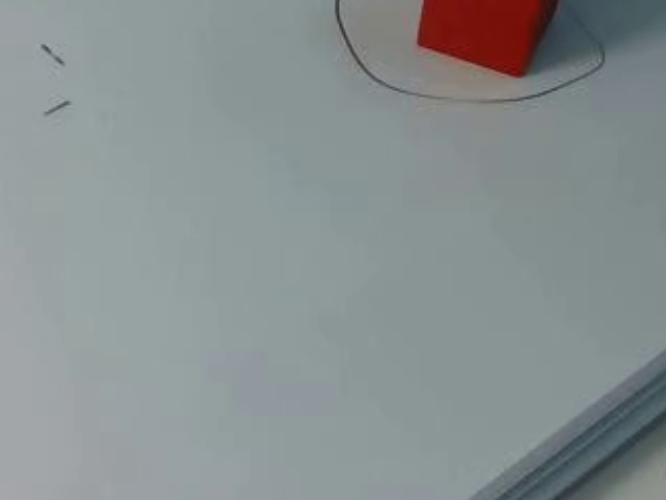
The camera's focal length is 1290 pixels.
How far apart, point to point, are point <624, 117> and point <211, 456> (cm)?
~24.1 cm.

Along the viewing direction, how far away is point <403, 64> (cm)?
~57.3 cm.

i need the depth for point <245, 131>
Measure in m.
~0.540 m.

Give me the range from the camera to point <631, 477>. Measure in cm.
~44.8 cm.

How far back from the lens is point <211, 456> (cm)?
~43.9 cm.

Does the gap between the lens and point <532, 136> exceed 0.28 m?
Yes.

